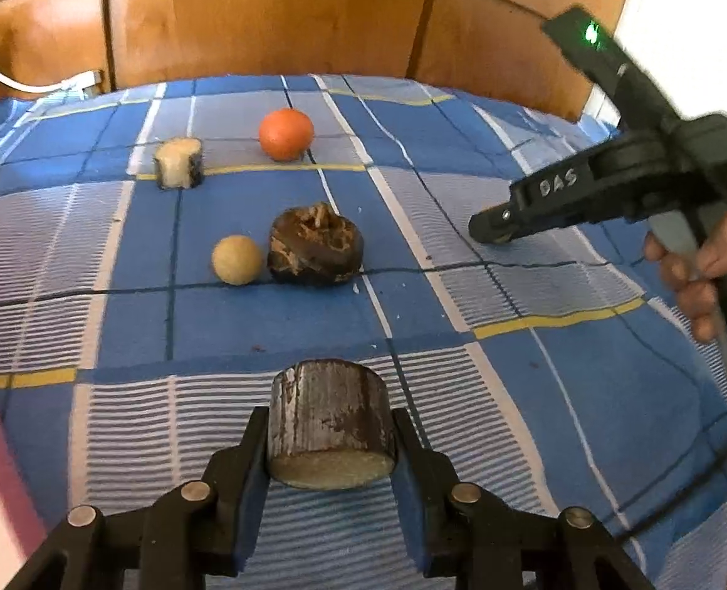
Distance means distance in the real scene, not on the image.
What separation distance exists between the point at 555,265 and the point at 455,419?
0.497 ft

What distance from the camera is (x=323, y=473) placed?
9.4 cm

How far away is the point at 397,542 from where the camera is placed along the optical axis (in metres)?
0.109

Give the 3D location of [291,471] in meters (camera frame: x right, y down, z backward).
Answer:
(-0.018, 0.046, -0.091)

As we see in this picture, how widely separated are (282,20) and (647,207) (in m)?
0.421

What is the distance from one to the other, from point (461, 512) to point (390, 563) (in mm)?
59

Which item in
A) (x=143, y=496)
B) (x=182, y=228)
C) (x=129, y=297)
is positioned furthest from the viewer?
(x=182, y=228)

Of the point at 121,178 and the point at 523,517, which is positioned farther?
the point at 121,178

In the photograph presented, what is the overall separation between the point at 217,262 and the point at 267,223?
2.16 inches

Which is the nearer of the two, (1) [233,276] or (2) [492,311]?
(1) [233,276]

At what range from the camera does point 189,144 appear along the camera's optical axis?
0.698 feet

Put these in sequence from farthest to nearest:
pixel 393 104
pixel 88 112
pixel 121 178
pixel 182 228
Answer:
pixel 393 104 > pixel 88 112 > pixel 121 178 > pixel 182 228

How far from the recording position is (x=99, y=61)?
306mm

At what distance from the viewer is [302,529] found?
0.106m

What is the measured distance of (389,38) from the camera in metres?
0.417

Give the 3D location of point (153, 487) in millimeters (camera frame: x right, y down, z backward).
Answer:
(-69, 64, -102)

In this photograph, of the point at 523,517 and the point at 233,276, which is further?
the point at 233,276

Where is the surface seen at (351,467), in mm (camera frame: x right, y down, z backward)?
(-3, 44, -92)

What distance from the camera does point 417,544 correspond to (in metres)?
0.064

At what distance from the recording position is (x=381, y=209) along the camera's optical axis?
0.239 m

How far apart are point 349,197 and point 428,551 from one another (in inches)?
8.43

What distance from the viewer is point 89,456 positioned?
0.333ft

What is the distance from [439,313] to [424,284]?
0.065 feet
